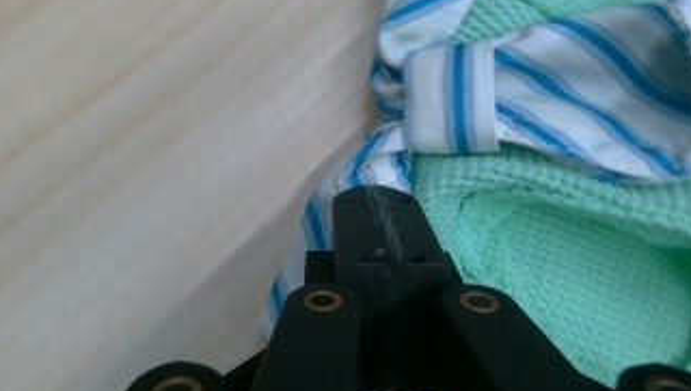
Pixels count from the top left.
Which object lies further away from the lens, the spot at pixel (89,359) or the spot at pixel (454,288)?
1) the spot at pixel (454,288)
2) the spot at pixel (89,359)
2
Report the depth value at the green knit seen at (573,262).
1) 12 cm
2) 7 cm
1
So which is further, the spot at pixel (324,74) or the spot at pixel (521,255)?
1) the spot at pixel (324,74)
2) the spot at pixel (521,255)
1
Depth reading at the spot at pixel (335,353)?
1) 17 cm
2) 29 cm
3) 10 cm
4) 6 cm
4
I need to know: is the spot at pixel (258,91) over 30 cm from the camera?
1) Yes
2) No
2
